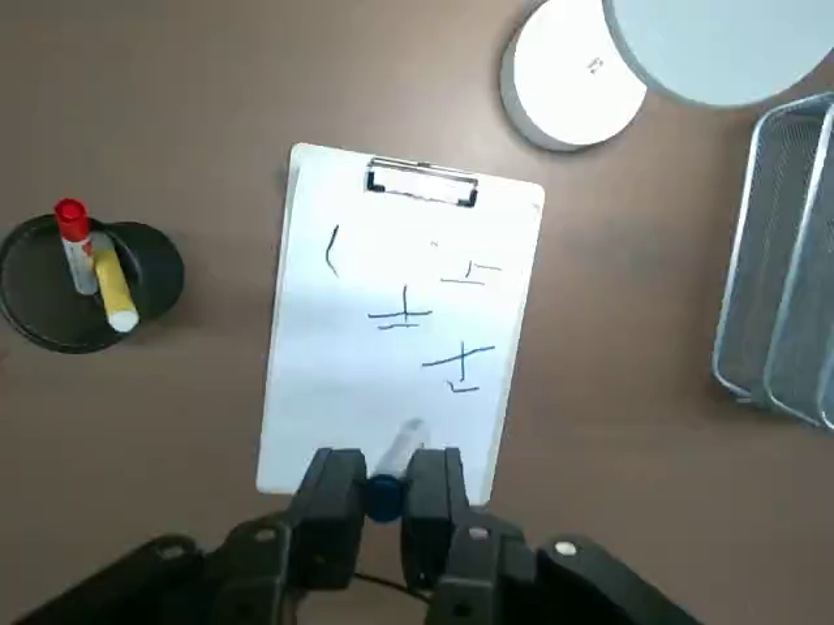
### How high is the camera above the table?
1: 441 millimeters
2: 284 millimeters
1

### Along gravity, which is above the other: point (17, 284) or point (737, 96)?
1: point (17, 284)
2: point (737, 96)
2

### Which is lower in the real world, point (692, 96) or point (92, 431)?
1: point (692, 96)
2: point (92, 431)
2

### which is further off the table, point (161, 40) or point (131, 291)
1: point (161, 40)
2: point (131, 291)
2

